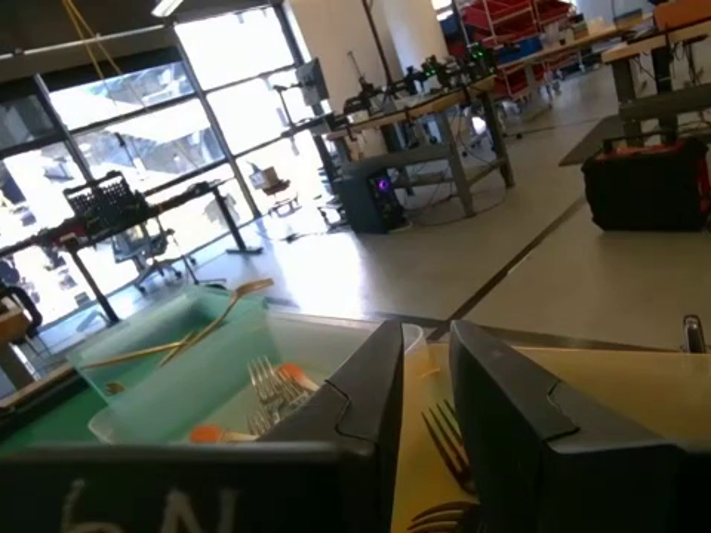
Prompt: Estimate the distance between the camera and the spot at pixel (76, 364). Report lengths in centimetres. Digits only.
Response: 64.1

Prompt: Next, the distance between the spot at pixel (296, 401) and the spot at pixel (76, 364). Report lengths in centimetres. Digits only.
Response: 38.2

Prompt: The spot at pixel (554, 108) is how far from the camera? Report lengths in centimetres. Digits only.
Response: 467.9

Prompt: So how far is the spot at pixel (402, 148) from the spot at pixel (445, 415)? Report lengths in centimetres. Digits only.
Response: 331.3

